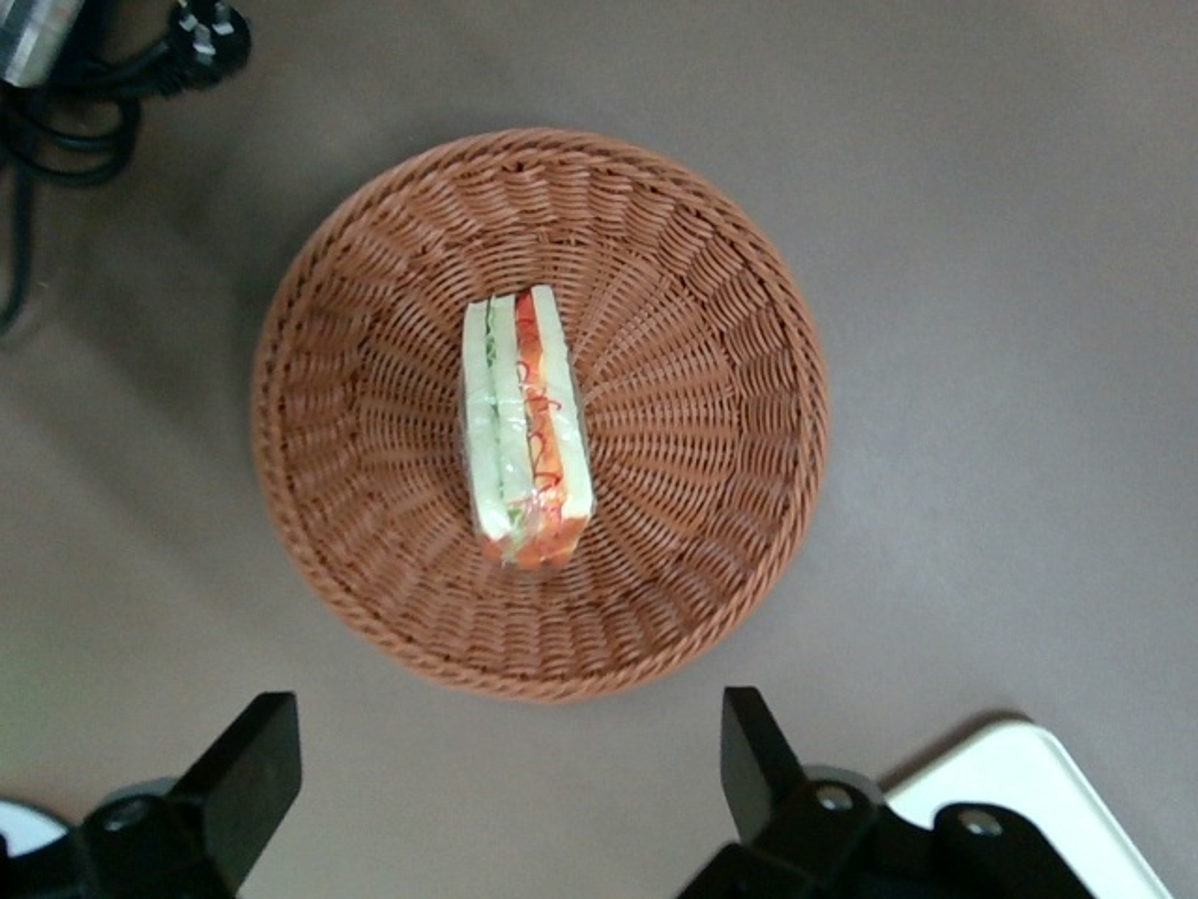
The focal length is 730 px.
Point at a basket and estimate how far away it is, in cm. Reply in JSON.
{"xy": [721, 338], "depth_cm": 40.8}
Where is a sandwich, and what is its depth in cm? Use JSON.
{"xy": [525, 429], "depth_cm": 32.5}
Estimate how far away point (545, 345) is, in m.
0.356
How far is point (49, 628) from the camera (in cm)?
44.0
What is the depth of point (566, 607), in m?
0.435
